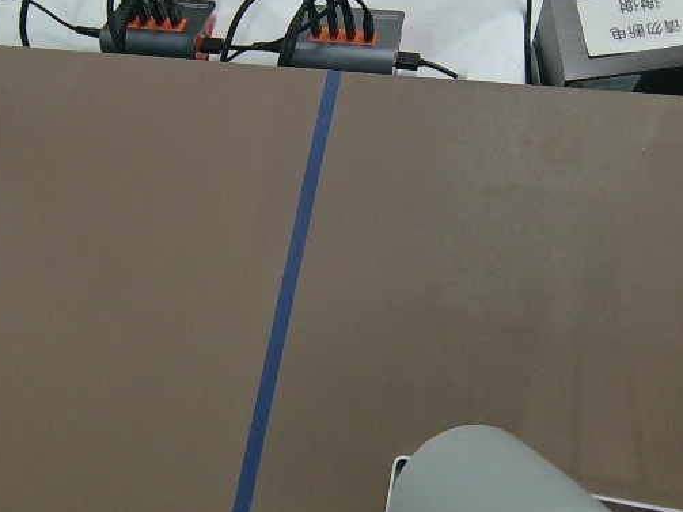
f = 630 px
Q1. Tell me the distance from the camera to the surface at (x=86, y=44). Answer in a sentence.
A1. The surface at (x=86, y=44) has a depth from the camera of 586 mm.

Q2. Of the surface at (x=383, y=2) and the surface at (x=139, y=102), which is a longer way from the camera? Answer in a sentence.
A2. Of the surface at (x=383, y=2) and the surface at (x=139, y=102), the more remote from the camera is the surface at (x=383, y=2).

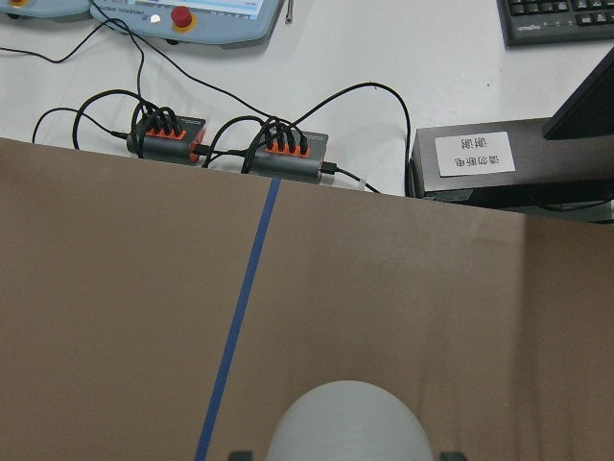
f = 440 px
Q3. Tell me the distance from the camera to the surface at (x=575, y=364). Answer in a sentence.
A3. The surface at (x=575, y=364) has a depth from the camera of 381 mm.

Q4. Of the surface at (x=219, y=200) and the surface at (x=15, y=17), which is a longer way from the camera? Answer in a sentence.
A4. Of the surface at (x=219, y=200) and the surface at (x=15, y=17), the more remote from the camera is the surface at (x=15, y=17).

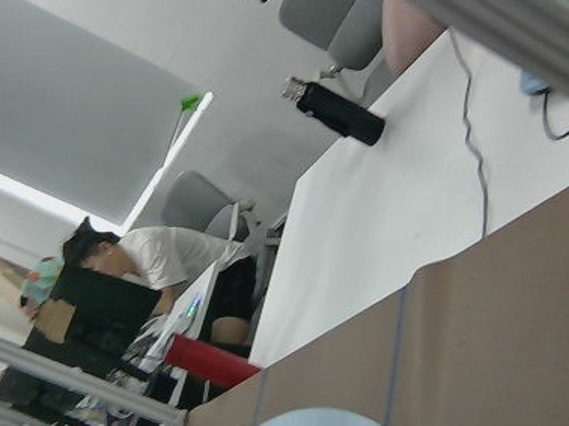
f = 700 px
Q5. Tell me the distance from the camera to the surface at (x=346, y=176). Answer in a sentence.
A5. The surface at (x=346, y=176) has a depth from the camera of 1568 mm.

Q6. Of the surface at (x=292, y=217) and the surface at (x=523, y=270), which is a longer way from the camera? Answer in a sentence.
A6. Of the surface at (x=292, y=217) and the surface at (x=523, y=270), the more remote from the camera is the surface at (x=292, y=217).

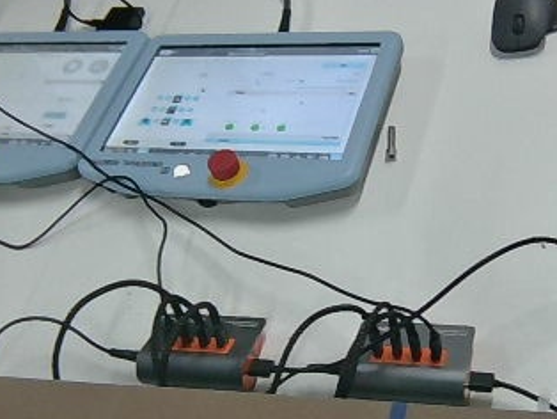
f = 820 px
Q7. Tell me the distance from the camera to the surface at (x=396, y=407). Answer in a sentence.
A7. The surface at (x=396, y=407) has a depth from the camera of 501 mm.

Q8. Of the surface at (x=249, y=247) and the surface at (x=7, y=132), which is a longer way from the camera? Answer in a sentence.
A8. Of the surface at (x=249, y=247) and the surface at (x=7, y=132), the more remote from the camera is the surface at (x=7, y=132).

